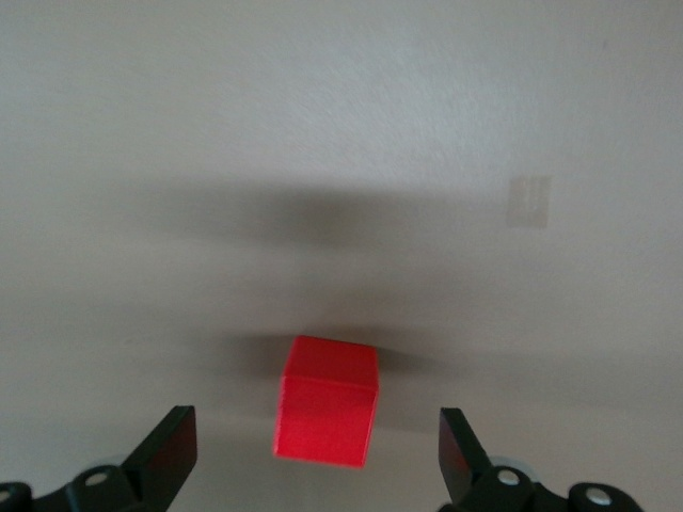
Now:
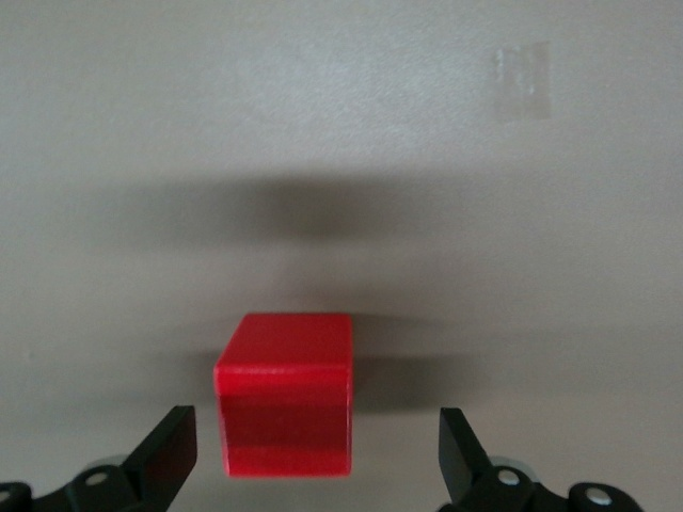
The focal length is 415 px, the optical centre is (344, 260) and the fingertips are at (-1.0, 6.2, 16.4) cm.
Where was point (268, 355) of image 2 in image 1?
[317, 371]
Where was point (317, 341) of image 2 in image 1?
[355, 363]
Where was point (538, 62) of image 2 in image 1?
[542, 190]
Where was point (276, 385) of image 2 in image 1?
[321, 394]
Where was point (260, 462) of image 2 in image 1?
[301, 449]
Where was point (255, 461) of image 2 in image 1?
[297, 447]
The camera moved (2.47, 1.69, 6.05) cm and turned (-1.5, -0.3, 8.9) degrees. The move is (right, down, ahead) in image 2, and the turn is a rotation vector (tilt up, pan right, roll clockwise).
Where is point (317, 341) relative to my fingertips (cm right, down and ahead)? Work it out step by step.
Match in image 1: (355, 363)
Lens distortion: small
Corrected for the turn = (355, 363) rotated by (1.5, 0.3, -8.9) degrees = (372, 349)
Parallax in x = 372 - 317 = 55 px
Pixels from centre = 372 - 344 = 28 px
Depth = (focal length · move right - pixels from centre · move ahead) / parallax = (415 · 2.47 - 28 · 6.05) / 55 = (1025.05 - 169.4) / 55 = 855.65 / 55 = 15.6 cm
Right of the camera = (x - centre x) · depth / focal length = (317 - 344) · 15.6 / 415 = -1.0 cm
Down from the camera = (y - centre y) · depth / focal length = (341 - 260) · 15.6 / 415 = 3.0 cm
Offset = (right, down, depth) - fingertips = (-1.0, 3.0, 15.6) - (-1.0, 6.2, 16.4) = (0.0, -3.2, -0.8) cm
Between the fingers? no
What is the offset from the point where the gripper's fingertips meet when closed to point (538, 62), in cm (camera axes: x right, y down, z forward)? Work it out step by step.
Match in image 1: (542, 190)
Lens distortion: small
Corrected for the turn = (542, 190) rotated by (1.5, 0.3, -8.9) degrees = (532, 148)
Parallax in y = 148 - 62 = 86 px
Pixels from centre = 148 - 260 = -112 px
Depth = (focal length · move down - pixels from centre · move ahead) / parallax = (415 · 1.69 - (-112) · 6.05) / 86 = (701.35 - (-677.6)) / 86 = 1378.95 / 86 = 16.0 cm
Right of the camera = (x - centre x) · depth / focal length = (538 - 344) · 16.0 / 415 = 7.5 cm
Down from the camera = (y - centre y) · depth / focal length = (62 - 260) · 16.0 / 415 = -7.6 cm
Offset = (right, down, depth) - fingertips = (7.5, -7.6, 16.0) - (-1.0, 6.2, 16.4) = (8.5, -13.8, -0.4) cm
Between the fingers? no
